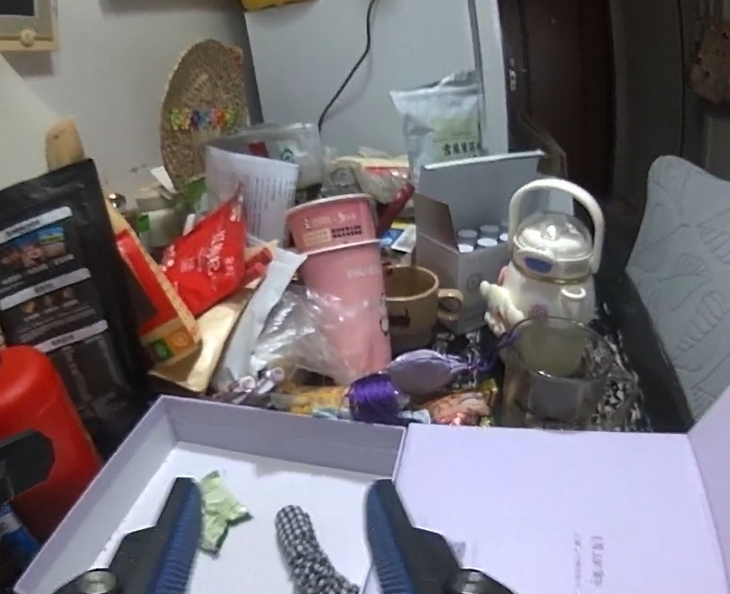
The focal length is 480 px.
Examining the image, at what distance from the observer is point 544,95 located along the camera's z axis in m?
3.27

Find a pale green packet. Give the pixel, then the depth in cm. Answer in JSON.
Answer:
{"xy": [220, 510], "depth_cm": 32.7}

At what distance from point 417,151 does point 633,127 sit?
3.32 meters

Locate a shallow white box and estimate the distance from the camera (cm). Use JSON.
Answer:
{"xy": [285, 425], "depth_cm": 36.8}

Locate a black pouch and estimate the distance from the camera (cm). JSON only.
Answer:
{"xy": [46, 270], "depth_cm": 32.6}

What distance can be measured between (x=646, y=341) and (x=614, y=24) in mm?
3438

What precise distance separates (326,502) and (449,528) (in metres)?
0.12

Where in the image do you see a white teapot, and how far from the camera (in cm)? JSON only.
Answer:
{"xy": [552, 255], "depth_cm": 40.1}

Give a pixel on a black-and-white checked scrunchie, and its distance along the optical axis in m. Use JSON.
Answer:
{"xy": [312, 568], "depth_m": 0.266}

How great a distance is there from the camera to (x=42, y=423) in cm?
27.3

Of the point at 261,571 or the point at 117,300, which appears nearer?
the point at 261,571

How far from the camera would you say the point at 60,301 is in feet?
1.11

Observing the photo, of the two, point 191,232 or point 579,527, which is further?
point 191,232

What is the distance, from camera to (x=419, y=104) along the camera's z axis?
0.55 m

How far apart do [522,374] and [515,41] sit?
361.7cm

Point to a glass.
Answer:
[555, 371]

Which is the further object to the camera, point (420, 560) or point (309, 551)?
point (309, 551)

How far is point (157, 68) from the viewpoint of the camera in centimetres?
72.5

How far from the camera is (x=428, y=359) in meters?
0.38

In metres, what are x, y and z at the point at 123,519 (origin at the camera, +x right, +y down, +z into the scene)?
(-0.198, 0.182, 0.325)

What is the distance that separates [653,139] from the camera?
274.3 centimetres

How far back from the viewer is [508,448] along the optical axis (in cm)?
30.7

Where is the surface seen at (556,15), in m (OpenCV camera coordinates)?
(1.522, -2.147, 2.936)
